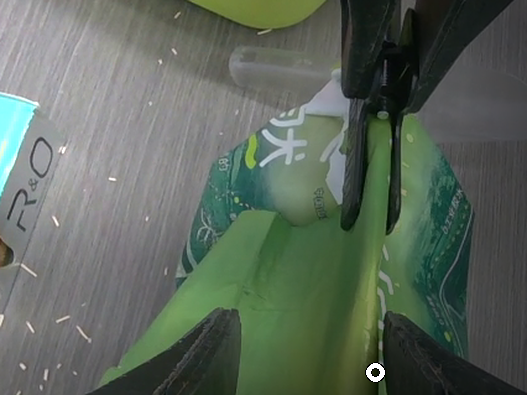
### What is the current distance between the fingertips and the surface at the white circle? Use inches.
Around 1.0 inches

